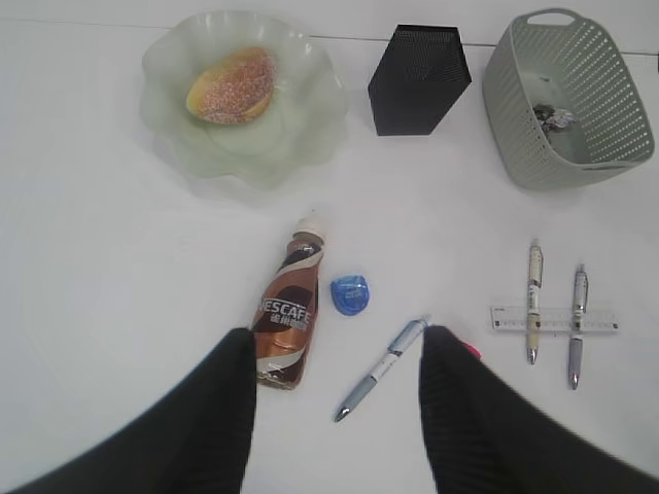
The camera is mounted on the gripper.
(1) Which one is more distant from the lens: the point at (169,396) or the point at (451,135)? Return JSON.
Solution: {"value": "point at (451,135)"}
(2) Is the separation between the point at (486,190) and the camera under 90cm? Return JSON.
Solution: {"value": true}
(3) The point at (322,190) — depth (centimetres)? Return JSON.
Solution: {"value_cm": 57.3}
